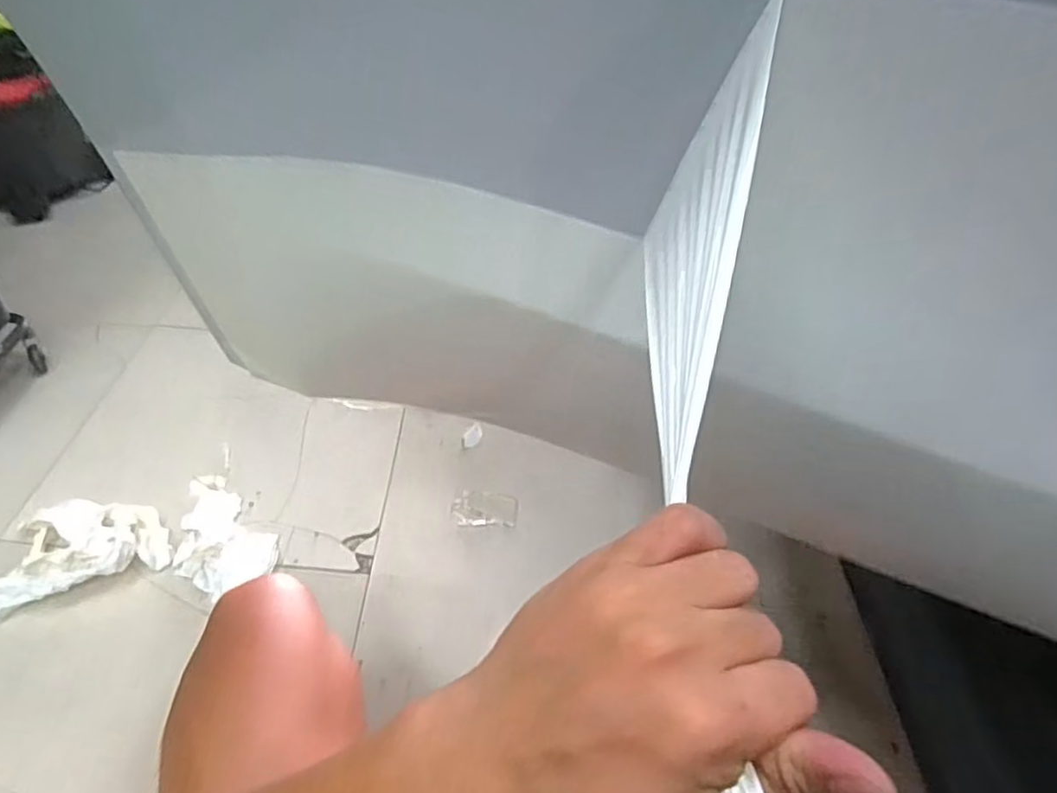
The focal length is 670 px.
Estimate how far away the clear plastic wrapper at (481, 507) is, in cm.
114.6
